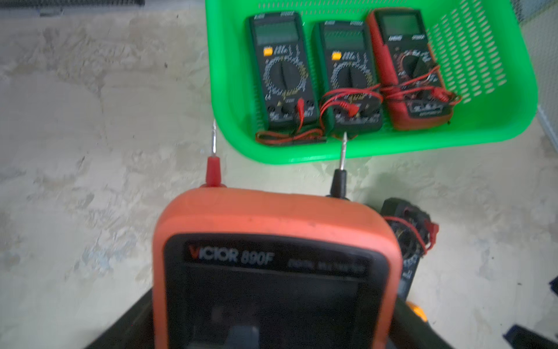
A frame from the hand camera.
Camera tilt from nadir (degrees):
11
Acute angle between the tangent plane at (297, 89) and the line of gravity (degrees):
88
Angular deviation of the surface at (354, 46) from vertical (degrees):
85
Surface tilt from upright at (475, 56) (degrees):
16
